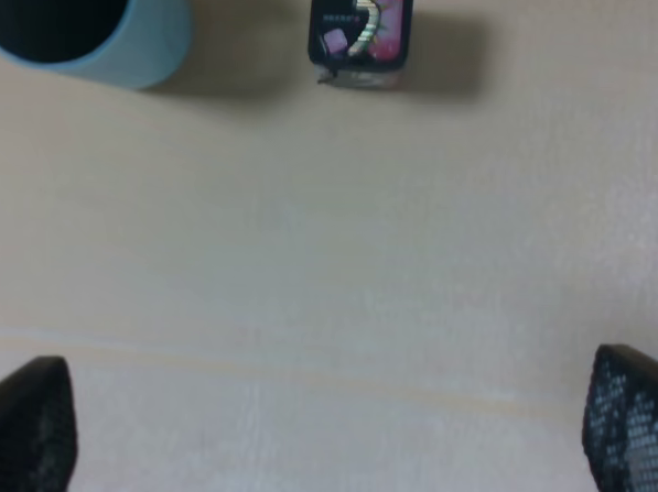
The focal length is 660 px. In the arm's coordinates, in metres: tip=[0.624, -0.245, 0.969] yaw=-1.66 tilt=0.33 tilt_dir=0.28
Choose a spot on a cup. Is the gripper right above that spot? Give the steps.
Cup: pixel (68, 14)
Spot straight below the gripper: (365, 252)
Error right in the picture ~ -0.142 m
Error up in the picture ~ 0.119 m
Picture right, in the arm's axes = (cos(yaw), sin(yaw)) = (cos(-1.66), sin(-1.66)) = (-0.089, -0.996)
Picture up, in the arm's axes = (-sin(yaw), cos(yaw)) = (0.996, -0.089)
Move = error right * picture right + error up * picture up = -0.142 * (-0.089, -0.996) + 0.119 * (0.996, -0.089) = (0.131, 0.131) m
Goal = tip + move = (0.624, -0.245) + (0.131, 0.131) = (0.755, -0.114) m
Length of the move = sqrt(0.131**2 + 0.131**2) = 0.185 m
Lined up (within 0.02 m)? 0.185 >= 0.02, so no
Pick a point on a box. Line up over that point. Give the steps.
Box: pixel (363, 25)
Spot straight below the gripper: (365, 252)
Error right in the picture ~ 0.001 m
Error up in the picture ~ 0.099 m
Picture right, in the arm's axes = (cos(yaw), sin(yaw)) = (cos(-1.66), sin(-1.66)) = (-0.089, -0.996)
Picture up, in the arm's axes = (-sin(yaw), cos(yaw)) = (0.996, -0.089)
Move = error right * picture right + error up * picture up = 0.001 * (-0.089, -0.996) + 0.099 * (0.996, -0.089) = (0.099, -0.010) m
Goal = tip + move = (0.624, -0.245) + (0.099, -0.010) = (0.723, -0.255) m
Length of the move = sqrt(0.099**2 + (-0.010)**2) = 0.100 m
Lined up already (within 0.02 m)? 0.100 >= 0.02, so no
